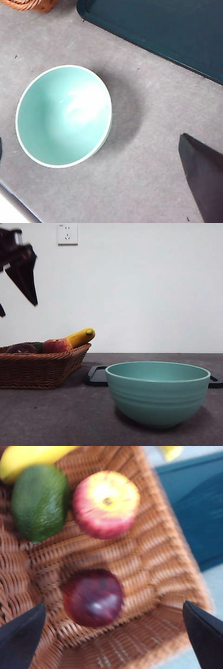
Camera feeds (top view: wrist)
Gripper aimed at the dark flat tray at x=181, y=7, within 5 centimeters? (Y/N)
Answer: N
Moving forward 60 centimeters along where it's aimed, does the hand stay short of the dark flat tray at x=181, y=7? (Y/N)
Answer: N
